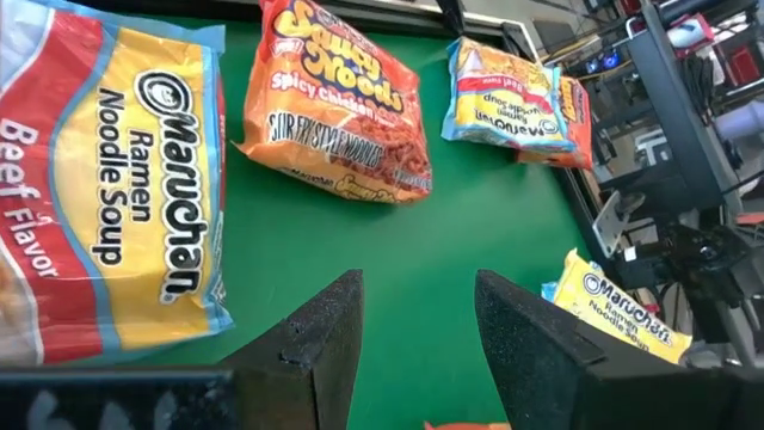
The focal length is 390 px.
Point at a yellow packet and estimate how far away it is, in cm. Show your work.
Pixel: (587, 294)
Opposite edges: (562, 275), (682, 352)
Size in pixels = sqrt((682 - 562)**2 + (352 - 275)**2) = 143 px
Actual size ~ 12.3 cm
Depth = focal length * actual size / size in pixels = 390 * 12.3 / 143 = 33.5 cm
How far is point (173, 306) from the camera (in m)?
0.146
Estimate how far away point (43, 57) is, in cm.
13.2
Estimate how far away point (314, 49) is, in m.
0.213
